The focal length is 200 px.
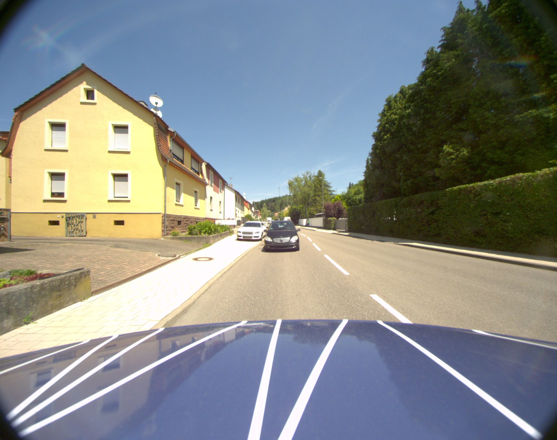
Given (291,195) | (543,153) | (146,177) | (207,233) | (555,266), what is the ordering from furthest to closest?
(291,195) → (207,233) → (146,177) → (543,153) → (555,266)

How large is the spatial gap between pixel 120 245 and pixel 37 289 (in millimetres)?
6878

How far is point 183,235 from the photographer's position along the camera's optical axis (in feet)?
47.0

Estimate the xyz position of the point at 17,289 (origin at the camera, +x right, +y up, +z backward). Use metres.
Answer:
(-4.24, -1.09, -3.17)

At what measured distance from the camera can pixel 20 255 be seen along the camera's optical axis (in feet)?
20.5

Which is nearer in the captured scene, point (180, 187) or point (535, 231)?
point (535, 231)

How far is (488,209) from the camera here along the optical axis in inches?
308

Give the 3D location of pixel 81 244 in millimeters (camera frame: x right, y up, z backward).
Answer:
(-9139, -1012, -9046)

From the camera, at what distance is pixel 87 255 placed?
670 cm

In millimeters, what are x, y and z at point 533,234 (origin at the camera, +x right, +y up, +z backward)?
(8552, -413, -6593)

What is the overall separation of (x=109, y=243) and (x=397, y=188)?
59.9 ft

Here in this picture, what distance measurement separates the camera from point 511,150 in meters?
8.06

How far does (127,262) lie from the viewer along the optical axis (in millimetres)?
6562

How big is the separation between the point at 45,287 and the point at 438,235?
14.8m

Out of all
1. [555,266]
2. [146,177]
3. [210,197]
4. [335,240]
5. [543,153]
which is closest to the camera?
[555,266]

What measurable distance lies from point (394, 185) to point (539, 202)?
8.57 metres

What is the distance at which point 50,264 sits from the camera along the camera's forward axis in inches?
211

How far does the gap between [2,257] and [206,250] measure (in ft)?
21.2

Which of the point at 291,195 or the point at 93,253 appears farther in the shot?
the point at 291,195

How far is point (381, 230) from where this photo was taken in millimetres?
15416

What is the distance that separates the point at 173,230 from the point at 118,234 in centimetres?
283

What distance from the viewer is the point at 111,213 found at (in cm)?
1126

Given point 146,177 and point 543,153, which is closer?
point 543,153
